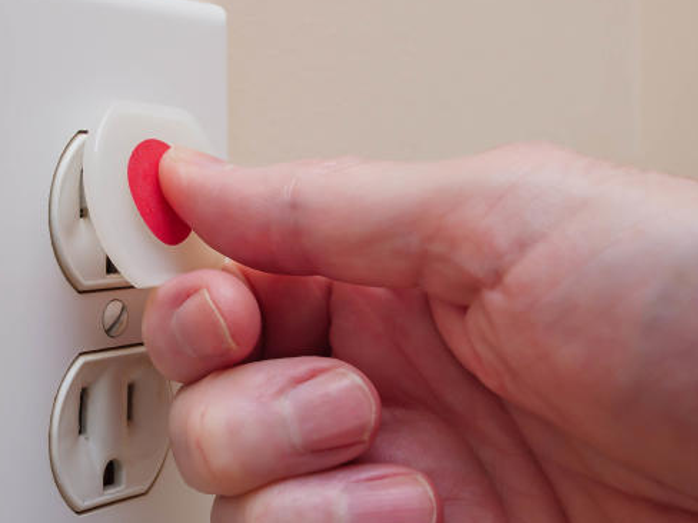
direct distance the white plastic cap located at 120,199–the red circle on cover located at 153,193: 0.3 inches.
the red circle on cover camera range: 7.4 inches.
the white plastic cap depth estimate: 7.1 inches.
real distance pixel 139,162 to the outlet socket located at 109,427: 1.9 inches.
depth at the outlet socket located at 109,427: 7.6 inches.
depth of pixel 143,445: 7.9 inches.
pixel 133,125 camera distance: 7.2 inches.
